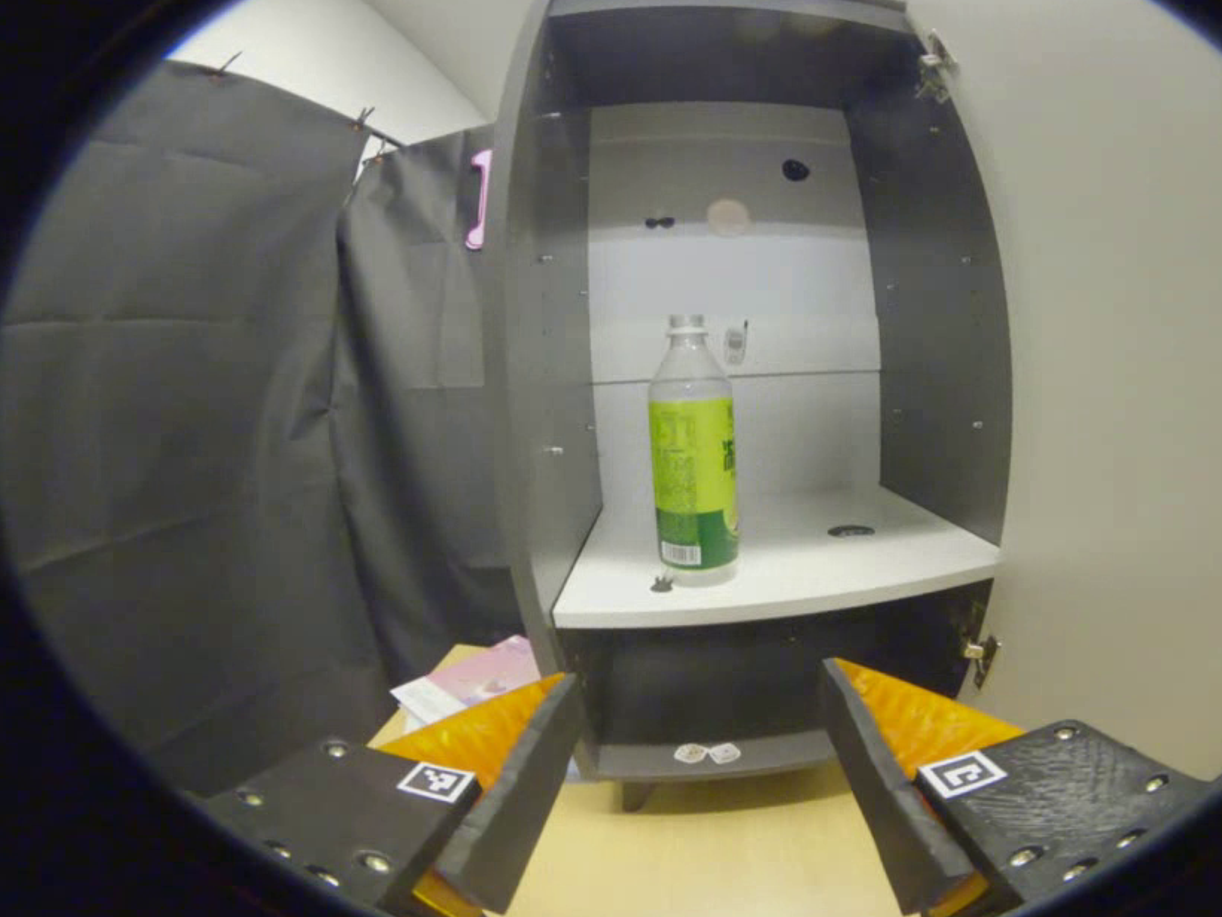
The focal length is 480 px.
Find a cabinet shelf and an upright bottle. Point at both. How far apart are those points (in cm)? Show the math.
Cabinet shelf: pixel (804, 578), depth: about 35.1 cm
Upright bottle: pixel (692, 459), depth: about 32.9 cm
Difference in the image plane: about 14.1 cm
Depth difference = 35.1 - 32.9 = 2.2 cm
Total distance = sqrt(difference in the image plane^2 + depth difference^2) = sqrt(14.1^2 + 2.2^2) = 14.3 cm
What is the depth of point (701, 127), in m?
0.544
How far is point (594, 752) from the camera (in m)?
0.358
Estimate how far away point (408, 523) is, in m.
0.901
